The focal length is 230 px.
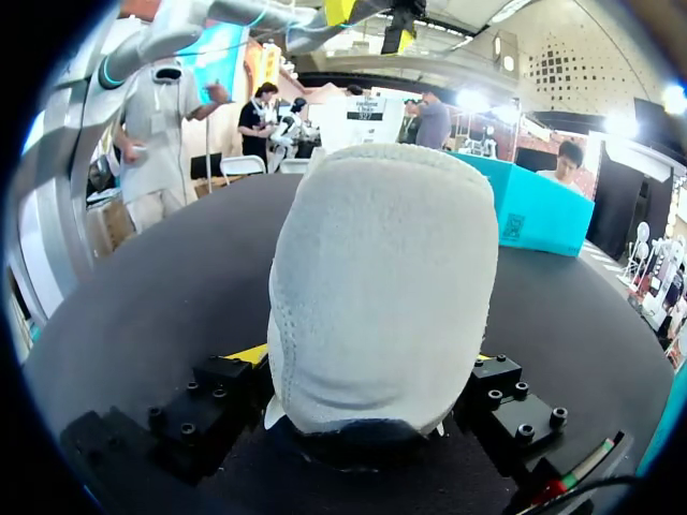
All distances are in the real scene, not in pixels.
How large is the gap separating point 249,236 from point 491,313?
305mm

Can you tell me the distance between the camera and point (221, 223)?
0.32 meters

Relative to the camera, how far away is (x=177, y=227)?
0.30m

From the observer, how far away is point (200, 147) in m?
2.26

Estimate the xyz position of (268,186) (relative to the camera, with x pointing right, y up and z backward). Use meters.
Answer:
(-0.259, 0.225, -0.591)

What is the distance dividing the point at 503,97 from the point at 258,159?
6095 mm

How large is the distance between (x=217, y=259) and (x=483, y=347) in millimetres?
284

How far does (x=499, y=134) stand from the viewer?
4050mm

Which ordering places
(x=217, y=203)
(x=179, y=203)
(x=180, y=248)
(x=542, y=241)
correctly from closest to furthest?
1. (x=180, y=248)
2. (x=542, y=241)
3. (x=217, y=203)
4. (x=179, y=203)

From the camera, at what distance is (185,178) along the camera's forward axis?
2.456 ft

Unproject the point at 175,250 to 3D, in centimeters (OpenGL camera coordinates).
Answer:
(-25.3, 1.8, -23.7)

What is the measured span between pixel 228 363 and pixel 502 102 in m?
6.73

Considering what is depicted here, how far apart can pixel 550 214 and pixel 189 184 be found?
4.147ft

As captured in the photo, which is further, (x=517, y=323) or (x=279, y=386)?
(x=517, y=323)

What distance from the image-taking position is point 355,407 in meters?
0.05

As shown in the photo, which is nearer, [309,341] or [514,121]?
[309,341]

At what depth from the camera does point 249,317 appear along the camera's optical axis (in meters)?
0.16

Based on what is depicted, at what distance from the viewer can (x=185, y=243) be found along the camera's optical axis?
257 mm

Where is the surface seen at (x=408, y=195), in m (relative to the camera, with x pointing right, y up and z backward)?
(0.012, 0.017, -0.054)

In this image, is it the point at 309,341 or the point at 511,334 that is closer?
the point at 309,341

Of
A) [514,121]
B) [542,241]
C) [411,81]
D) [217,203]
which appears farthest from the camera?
[411,81]

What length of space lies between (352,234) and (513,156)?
6.21 meters

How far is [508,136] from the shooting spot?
399.1 centimetres
